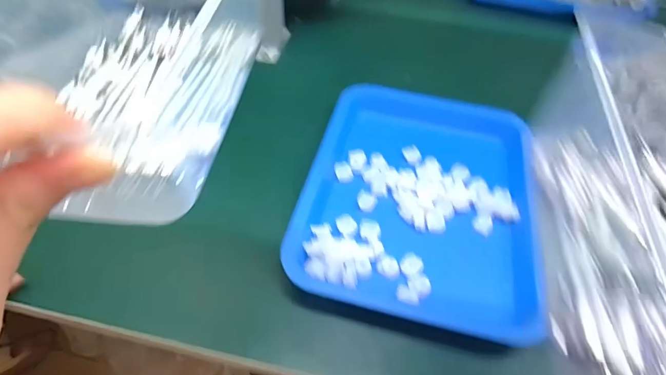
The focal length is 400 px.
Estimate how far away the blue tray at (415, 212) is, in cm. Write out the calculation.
Edges: (281, 242), (545, 312)
Real size ≈ 27.6 cm
Apparent size = √((545 - 281)² + (312 - 242)²) = 273 px
Depth = focal length · real size / apparent size = 400 · 27.6 / 273 = 40.4 cm
